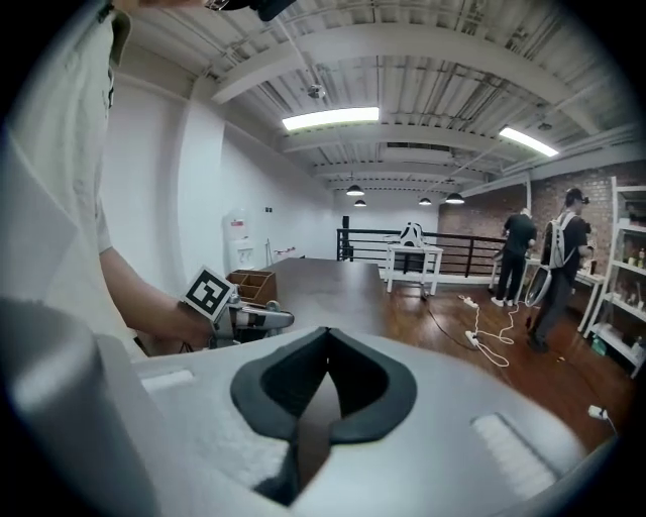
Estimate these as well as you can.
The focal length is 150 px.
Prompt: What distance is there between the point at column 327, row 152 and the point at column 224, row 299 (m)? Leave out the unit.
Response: 4.29

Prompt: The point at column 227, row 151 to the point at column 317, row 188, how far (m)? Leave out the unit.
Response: 3.45

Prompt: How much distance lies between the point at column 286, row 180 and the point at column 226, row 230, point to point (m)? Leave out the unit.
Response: 1.98

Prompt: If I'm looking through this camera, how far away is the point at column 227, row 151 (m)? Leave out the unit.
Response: 1.73

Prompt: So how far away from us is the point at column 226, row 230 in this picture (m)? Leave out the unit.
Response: 1.89

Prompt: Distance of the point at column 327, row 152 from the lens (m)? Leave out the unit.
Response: 3.54

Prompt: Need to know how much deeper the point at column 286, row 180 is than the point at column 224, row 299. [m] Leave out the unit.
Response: 3.05

